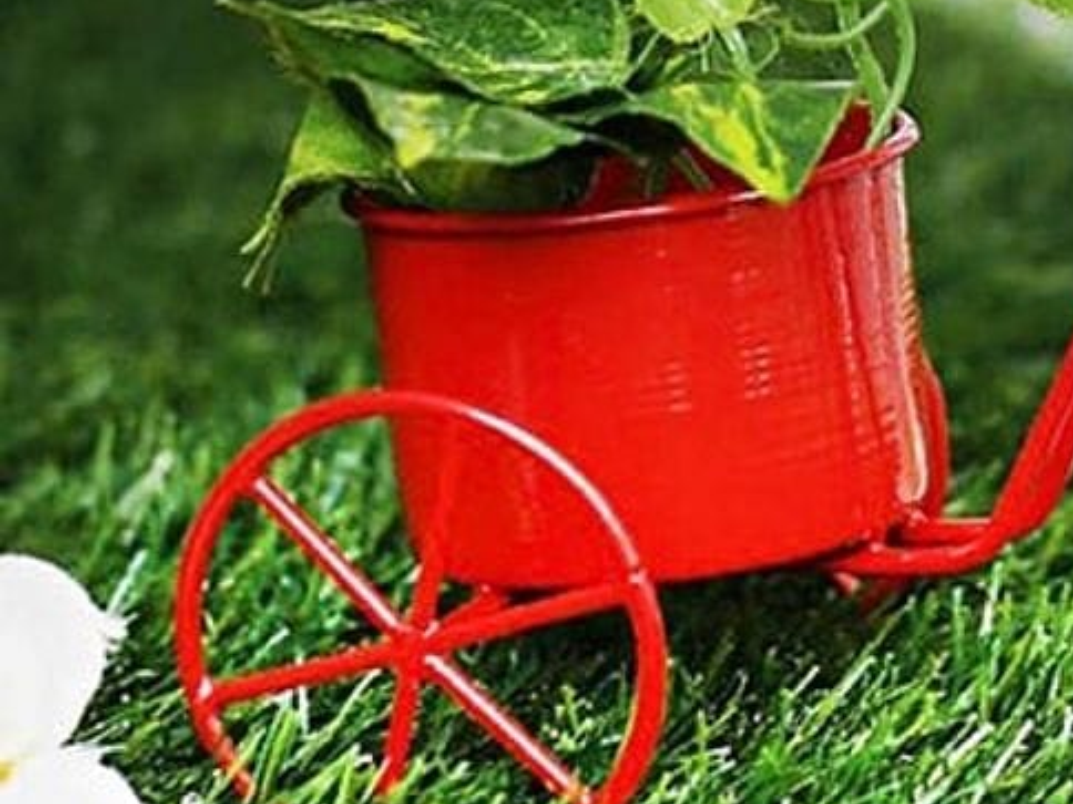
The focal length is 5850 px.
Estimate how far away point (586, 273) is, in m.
0.823
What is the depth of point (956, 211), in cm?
116.2
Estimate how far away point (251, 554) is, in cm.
92.0
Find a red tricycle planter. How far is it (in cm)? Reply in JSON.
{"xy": [836, 390], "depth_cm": 83.9}
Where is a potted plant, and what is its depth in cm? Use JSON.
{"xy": [717, 100], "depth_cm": 80.6}
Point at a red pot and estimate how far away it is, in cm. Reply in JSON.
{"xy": [663, 375], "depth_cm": 82.6}
